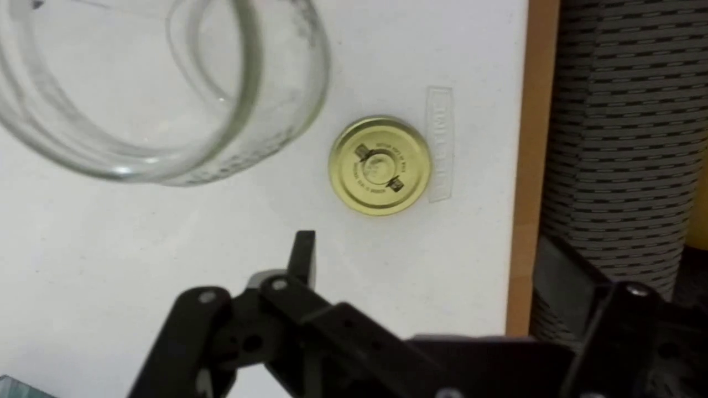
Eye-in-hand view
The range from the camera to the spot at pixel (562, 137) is 345 mm.
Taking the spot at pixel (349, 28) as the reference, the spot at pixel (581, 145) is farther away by 94 mm.
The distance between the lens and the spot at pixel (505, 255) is 295 mm.
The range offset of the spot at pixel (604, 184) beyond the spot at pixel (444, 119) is 78 mm.
